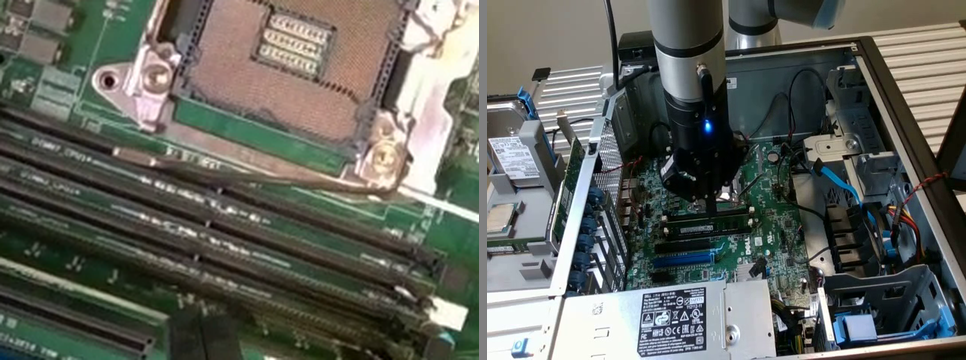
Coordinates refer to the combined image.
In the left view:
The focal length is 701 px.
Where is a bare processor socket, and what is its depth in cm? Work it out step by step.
Position in the image: (293, 41)
Endpoints: (202, 12), (389, 75)
Size in pixels = √((389 - 202)² + (75 - 12)²) = 197 px
Real size ≈ 5.7 cm
Depth = focal length × real size / size in pixels = 701 × 5.7 / 197 = 20.3 cm
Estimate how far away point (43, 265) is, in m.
0.195
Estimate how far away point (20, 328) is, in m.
0.205
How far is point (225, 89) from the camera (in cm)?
20.3
